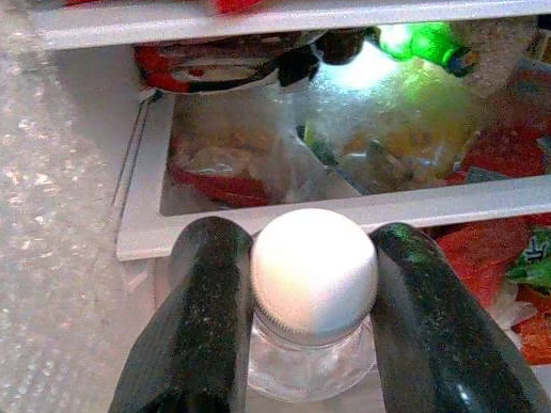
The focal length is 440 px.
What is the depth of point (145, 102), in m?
0.39
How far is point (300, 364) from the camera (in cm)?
10.7
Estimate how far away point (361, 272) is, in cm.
8.7
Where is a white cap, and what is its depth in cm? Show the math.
Pixel: (314, 263)
Edge pixels: (314, 209), (314, 344)
Apparent size = 344 - 209 = 135 px
Physical size ≈ 2.8 cm
Distance from the camera = focal length · physical size / apparent size = 440 · 2.8 / 135 = 9.1 cm
